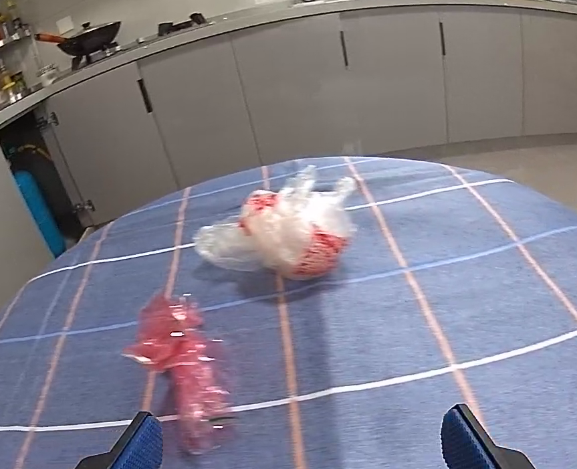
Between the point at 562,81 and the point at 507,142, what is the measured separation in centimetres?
46.3

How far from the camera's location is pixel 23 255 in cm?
119.0

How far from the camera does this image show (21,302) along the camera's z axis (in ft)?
1.112

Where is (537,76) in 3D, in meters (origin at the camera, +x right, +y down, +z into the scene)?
(1.159, -0.804, 1.610)

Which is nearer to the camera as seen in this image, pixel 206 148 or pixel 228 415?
pixel 228 415

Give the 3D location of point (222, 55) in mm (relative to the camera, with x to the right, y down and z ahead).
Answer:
(-254, -711, 1505)

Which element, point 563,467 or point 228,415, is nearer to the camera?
point 563,467

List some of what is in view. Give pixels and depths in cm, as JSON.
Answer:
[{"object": "blue checked cloth", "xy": [436, 400], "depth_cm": 18.5}, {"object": "crumpled red plastic wrapper", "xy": [186, 360], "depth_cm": 20.2}]

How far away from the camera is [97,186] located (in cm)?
170.9

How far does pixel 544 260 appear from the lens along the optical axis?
250mm

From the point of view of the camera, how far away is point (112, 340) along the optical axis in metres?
0.276

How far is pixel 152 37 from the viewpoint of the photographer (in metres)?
1.652

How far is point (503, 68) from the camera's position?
1.592 metres

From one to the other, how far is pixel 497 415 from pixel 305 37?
1585 mm

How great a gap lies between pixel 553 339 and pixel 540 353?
0.048 feet

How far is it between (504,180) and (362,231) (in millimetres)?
149

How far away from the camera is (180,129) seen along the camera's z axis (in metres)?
1.641
